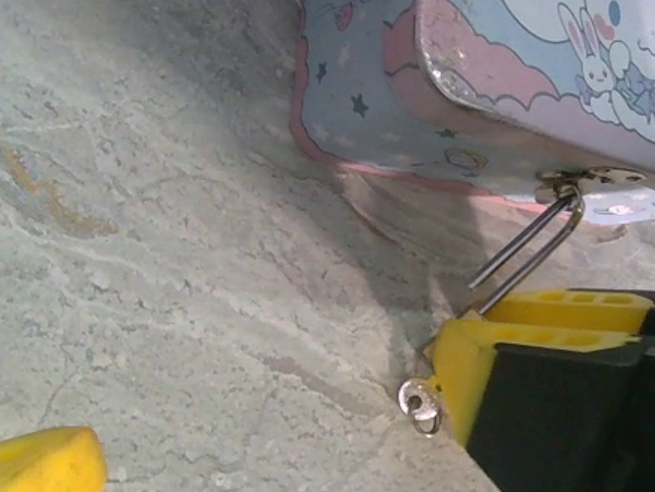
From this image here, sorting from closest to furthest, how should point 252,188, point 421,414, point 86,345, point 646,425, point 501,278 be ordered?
point 646,425 → point 86,345 → point 252,188 → point 421,414 → point 501,278

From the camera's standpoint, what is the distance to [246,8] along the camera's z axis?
0.192 meters

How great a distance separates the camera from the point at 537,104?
146 millimetres

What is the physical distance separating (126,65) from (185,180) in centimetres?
3.6

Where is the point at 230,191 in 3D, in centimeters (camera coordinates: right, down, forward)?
(-3.0, -1.7, 18.5)

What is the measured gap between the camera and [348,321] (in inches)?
7.86

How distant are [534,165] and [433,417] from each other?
9.7 centimetres

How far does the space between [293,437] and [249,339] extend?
3.4 centimetres

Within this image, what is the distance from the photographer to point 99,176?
16.8 cm

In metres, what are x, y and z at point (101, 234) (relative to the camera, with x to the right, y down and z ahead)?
(-0.061, -0.003, 0.166)

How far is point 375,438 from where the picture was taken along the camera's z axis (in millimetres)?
200

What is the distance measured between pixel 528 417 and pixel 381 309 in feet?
0.214

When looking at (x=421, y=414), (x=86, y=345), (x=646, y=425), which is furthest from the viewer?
(x=421, y=414)

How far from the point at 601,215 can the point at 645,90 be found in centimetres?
7.7

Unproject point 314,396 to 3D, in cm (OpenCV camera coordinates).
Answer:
(-0.4, 4.8, 19.1)

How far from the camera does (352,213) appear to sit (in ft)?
0.669

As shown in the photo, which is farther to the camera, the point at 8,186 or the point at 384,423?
the point at 384,423

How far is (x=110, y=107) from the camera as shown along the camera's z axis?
0.170 metres

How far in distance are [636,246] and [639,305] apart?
0.108 m

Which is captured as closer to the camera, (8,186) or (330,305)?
(8,186)

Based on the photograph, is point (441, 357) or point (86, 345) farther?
point (441, 357)

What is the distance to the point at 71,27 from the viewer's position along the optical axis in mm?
167

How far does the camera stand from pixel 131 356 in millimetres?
167
